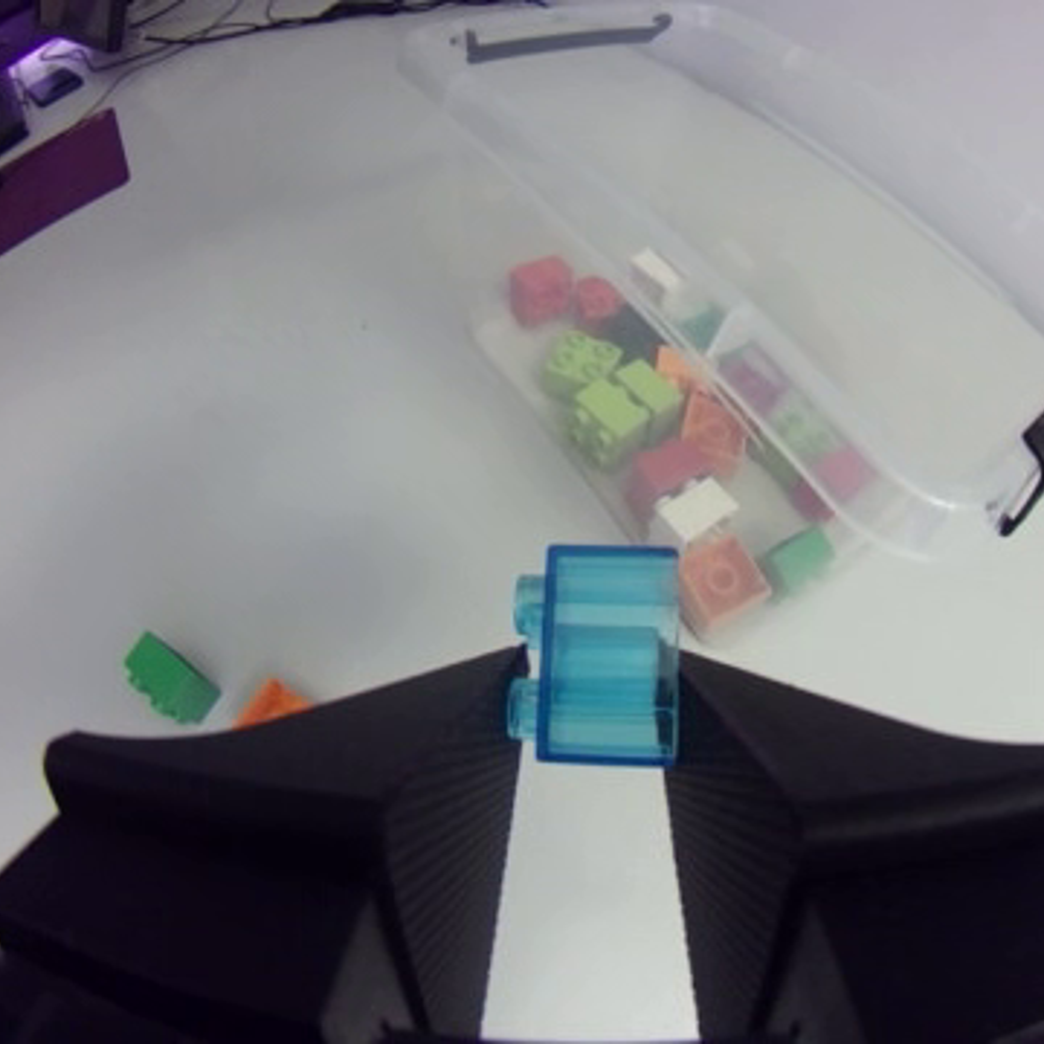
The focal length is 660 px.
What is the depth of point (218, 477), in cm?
29.8
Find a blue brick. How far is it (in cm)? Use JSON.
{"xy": [601, 656], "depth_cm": 9.3}
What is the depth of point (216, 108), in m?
0.511
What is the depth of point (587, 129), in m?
0.308
